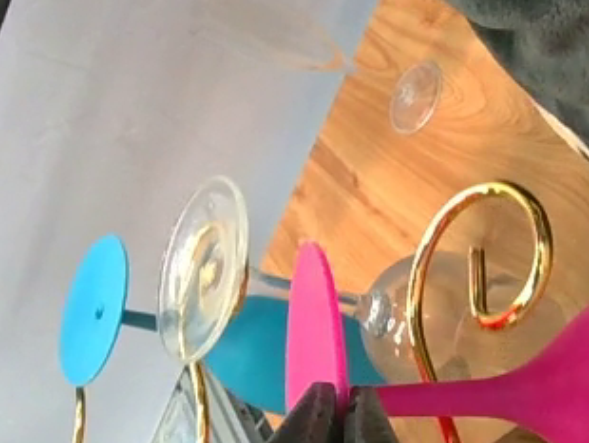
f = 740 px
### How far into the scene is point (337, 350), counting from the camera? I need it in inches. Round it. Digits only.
6

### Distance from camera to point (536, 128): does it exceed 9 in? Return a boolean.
True

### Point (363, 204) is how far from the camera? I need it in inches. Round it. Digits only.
28

